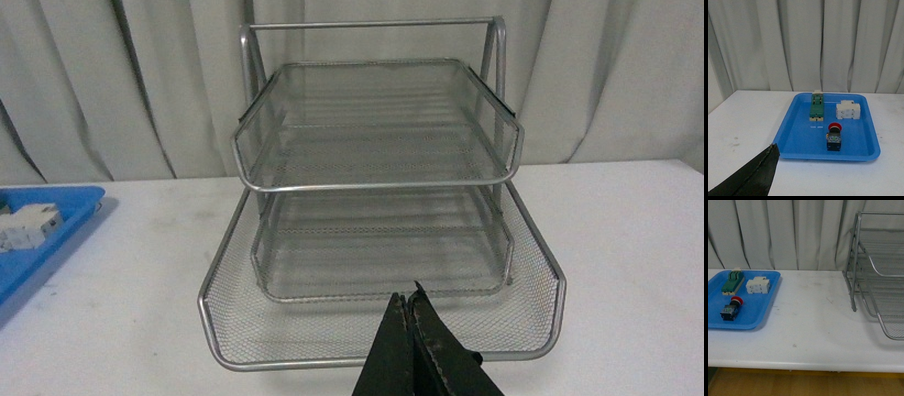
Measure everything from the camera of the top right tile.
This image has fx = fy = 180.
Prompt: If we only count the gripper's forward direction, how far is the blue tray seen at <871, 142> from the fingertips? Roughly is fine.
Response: 281 millimetres along the approach axis.

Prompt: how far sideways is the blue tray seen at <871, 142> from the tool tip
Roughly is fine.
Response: Estimate: 98 millimetres to the right.

